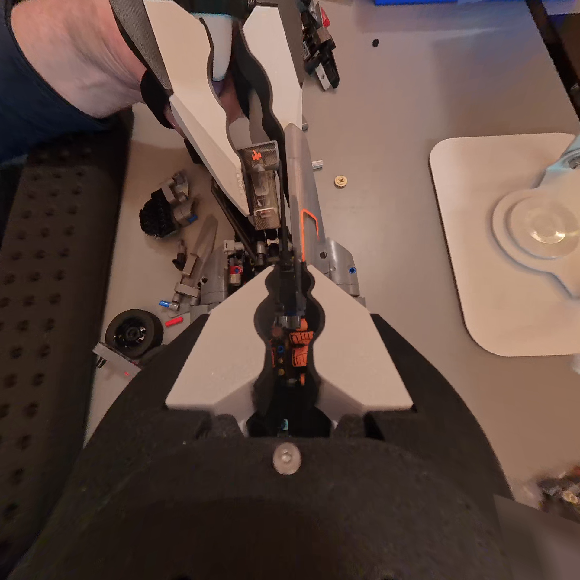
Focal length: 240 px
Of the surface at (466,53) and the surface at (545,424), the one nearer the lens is the surface at (545,424).
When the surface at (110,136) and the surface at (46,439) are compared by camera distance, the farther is the surface at (110,136).
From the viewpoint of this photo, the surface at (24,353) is 197 millimeters away.
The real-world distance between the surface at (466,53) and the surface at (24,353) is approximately 560 millimeters.
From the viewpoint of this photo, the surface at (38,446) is 179 millimeters away.
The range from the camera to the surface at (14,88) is 201 millimeters.
